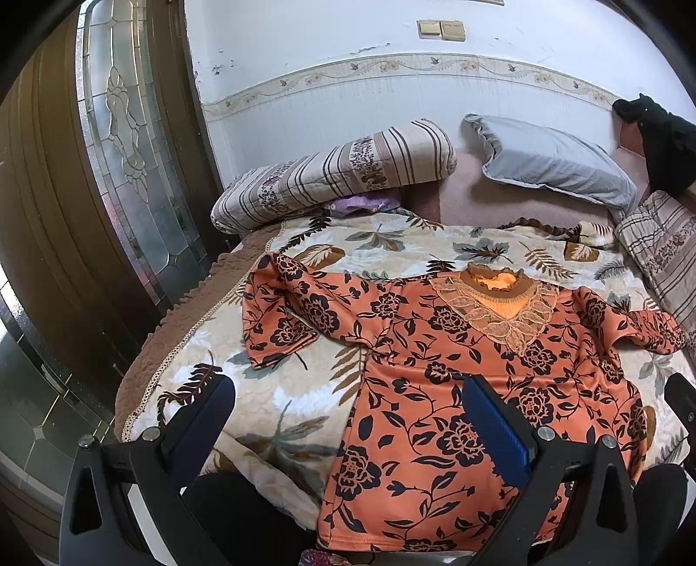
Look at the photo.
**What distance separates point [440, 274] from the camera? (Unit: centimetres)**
around 53.3 centimetres

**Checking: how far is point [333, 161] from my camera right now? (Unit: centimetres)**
around 61.2 centimetres

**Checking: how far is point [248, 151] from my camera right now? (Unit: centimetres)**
around 102.4 centimetres

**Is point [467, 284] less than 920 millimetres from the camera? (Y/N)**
Y

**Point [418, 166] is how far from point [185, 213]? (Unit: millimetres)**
around 897 millimetres

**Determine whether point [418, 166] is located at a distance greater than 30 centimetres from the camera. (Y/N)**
Y

